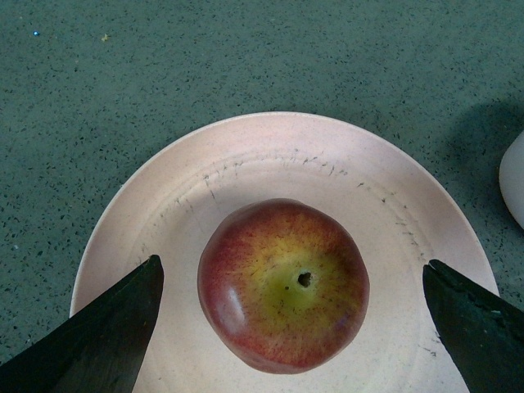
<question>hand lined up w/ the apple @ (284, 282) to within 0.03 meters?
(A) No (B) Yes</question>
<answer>(B) Yes</answer>
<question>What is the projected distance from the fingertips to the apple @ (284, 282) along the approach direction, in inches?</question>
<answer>0.6 inches</answer>
